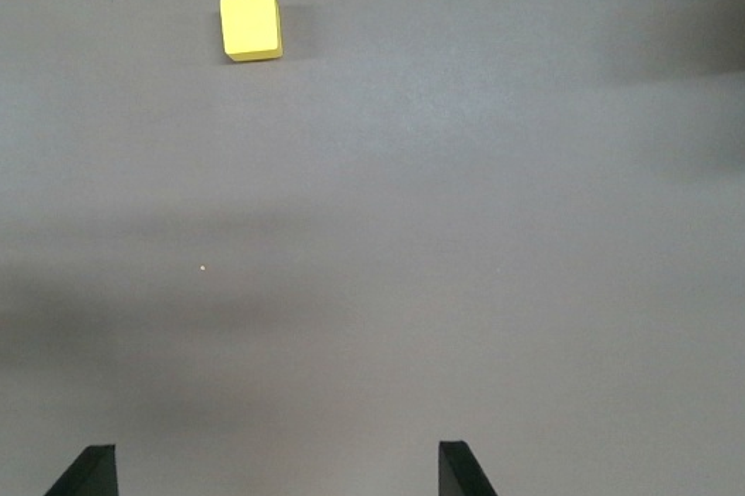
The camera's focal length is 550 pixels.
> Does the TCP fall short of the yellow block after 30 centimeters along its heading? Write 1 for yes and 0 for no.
1
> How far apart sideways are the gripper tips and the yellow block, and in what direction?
4.4 centimeters left
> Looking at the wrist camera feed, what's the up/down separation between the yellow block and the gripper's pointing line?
23.2 centimeters up
